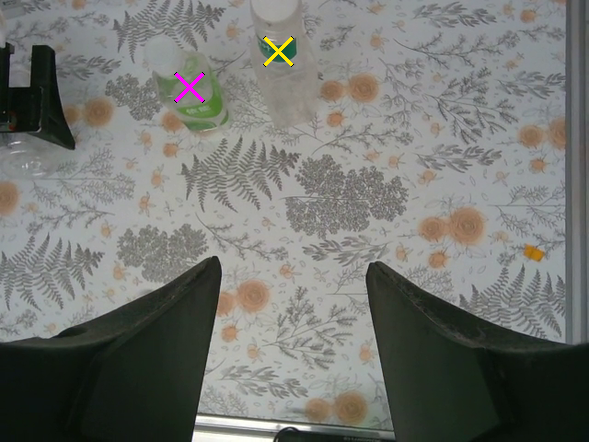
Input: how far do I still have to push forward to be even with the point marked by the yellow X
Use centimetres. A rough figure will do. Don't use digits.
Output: Twenty-three centimetres.
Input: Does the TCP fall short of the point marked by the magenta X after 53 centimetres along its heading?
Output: No.
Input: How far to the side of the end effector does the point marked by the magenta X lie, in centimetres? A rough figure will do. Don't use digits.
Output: Eleven centimetres to the left.
